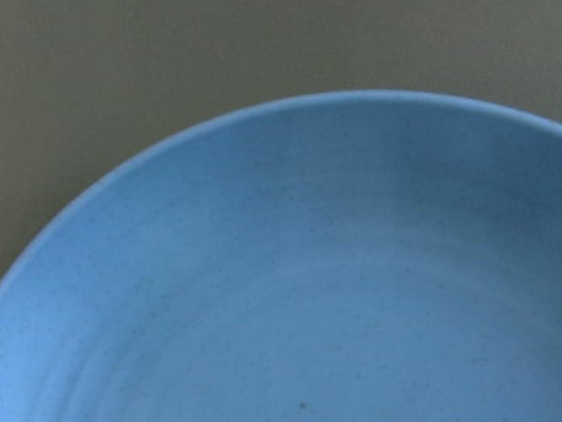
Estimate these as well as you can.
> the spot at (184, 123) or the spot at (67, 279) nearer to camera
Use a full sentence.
Out of the spot at (184, 123) and the spot at (67, 279), closest to the camera is the spot at (67, 279).
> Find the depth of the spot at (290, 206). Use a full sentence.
In this image, the depth of the spot at (290, 206) is roughly 16.5 centimetres.
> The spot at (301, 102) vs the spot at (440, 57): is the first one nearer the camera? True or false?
true
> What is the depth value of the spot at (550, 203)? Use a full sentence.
The estimated depth of the spot at (550, 203) from the camera is 15.1 centimetres.
